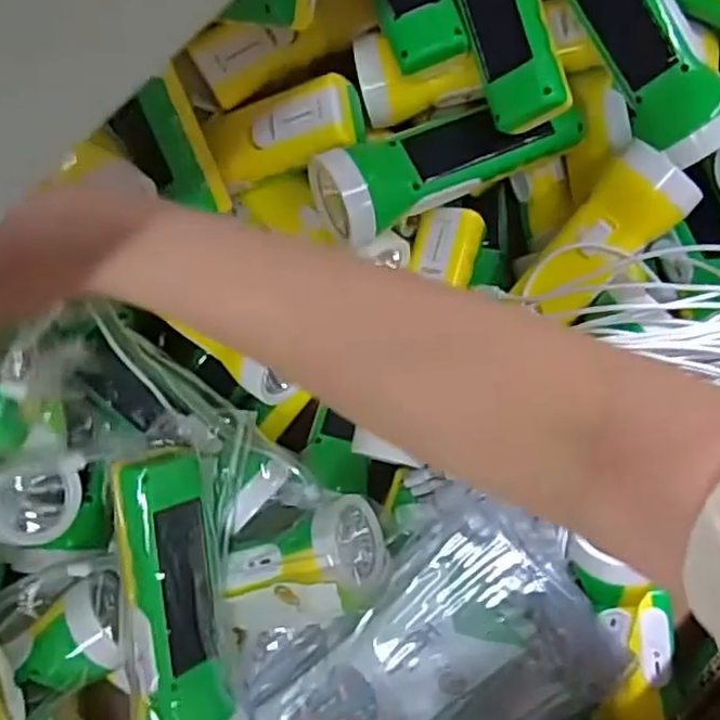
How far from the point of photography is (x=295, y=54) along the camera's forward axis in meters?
0.418

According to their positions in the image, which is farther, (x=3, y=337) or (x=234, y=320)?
(x=3, y=337)

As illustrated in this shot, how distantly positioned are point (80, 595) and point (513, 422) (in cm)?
28.7

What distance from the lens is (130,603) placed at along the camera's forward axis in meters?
0.382

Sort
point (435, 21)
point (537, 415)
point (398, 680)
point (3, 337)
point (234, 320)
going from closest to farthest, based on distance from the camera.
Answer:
point (537, 415), point (234, 320), point (3, 337), point (435, 21), point (398, 680)

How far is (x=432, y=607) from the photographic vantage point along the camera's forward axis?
399 mm

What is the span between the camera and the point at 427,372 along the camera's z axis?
0.239 m

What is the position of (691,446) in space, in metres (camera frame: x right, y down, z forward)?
(0.096, 0.025, 0.193)

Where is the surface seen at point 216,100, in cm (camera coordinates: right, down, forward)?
(-8.1, -14.9, 41.5)

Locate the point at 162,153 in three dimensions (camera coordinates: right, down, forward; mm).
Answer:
(-106, -113, 397)

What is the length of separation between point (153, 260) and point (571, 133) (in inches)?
10.55

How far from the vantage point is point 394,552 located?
408mm

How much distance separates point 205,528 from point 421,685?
0.156 m

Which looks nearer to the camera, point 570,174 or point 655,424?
point 655,424

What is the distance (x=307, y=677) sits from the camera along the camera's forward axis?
43.3 centimetres

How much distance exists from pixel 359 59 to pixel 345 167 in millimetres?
84

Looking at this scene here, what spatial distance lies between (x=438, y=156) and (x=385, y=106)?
44 mm

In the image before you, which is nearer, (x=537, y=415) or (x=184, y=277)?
(x=537, y=415)

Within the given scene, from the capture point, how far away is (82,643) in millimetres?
399

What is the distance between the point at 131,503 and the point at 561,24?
0.354 m

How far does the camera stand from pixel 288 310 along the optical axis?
25.3cm

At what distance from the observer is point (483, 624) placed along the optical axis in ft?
1.289

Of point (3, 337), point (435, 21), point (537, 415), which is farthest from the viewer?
point (435, 21)
